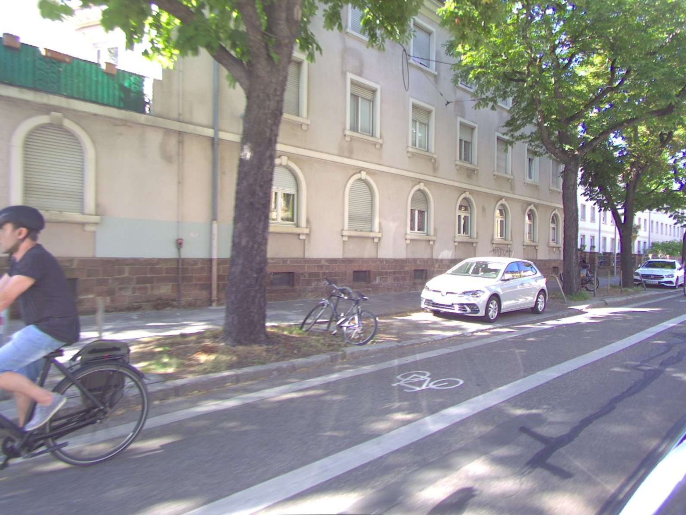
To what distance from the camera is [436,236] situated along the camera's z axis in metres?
16.2

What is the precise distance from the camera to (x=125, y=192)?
8.93m

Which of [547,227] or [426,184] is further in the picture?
[547,227]

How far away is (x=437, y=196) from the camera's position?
16315mm

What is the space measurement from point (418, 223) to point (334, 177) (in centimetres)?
462

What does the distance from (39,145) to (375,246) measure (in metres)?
9.42

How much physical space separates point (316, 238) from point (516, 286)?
5515 mm

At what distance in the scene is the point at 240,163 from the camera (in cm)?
599

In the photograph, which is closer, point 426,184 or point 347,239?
point 347,239

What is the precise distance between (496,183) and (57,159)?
55.2ft

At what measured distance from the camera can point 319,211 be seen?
490 inches

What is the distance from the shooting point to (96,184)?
28.1ft

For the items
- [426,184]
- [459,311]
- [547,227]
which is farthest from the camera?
[547,227]

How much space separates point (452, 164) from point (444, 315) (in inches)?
333

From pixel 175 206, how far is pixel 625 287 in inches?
688

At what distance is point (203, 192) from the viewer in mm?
10094

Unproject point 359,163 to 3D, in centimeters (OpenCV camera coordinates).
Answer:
(54, -287, 1347)

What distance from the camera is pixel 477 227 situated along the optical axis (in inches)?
717

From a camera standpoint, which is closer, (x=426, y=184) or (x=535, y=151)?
(x=426, y=184)

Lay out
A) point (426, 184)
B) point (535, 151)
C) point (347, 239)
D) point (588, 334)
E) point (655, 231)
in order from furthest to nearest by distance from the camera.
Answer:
point (655, 231)
point (535, 151)
point (426, 184)
point (347, 239)
point (588, 334)

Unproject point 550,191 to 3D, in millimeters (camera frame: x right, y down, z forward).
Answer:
(11055, -3381, 22997)

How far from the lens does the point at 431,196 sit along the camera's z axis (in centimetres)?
1607

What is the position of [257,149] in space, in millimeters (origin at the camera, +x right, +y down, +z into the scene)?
(-1193, -1442, 5899)
